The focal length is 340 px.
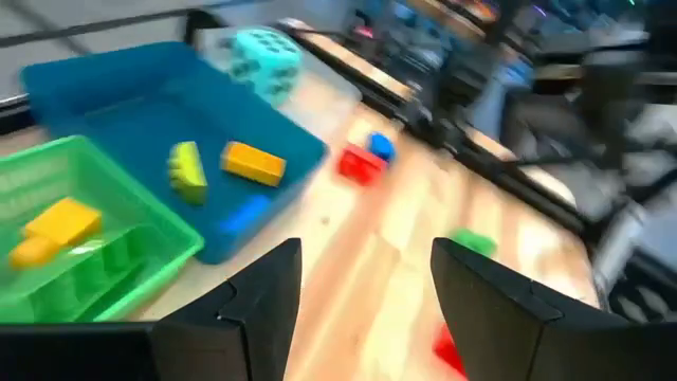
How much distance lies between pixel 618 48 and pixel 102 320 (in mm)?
364

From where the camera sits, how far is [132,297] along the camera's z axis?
228 mm

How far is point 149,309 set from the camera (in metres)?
0.278

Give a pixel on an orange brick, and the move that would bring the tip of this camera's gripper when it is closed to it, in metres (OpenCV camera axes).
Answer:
[252,162], offset (-0.114, -0.056, 0.292)

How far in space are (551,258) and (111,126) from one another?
66.0 centimetres

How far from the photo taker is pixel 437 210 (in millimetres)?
527

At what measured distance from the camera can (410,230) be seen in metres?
0.472

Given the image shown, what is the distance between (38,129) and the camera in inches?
13.59

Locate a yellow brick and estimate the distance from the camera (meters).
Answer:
(58, 227), 0.259 meters

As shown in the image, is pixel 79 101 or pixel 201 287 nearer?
pixel 201 287

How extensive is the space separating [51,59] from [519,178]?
2.064 meters

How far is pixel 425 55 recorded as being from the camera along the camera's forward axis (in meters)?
2.908

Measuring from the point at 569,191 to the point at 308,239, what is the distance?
25.52 inches

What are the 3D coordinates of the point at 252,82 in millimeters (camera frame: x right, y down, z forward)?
(-127, -160, 491)

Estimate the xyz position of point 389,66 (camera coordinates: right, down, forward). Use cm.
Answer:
(37.9, -98.5, 264.0)

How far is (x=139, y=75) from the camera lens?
0.415m

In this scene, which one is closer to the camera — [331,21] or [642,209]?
[642,209]

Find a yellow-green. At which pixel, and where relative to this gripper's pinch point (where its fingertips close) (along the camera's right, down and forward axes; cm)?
(187,170), offset (-16.4, -4.2, 23.4)

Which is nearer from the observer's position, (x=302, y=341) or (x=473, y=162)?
(x=302, y=341)

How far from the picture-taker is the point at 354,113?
2.063 feet
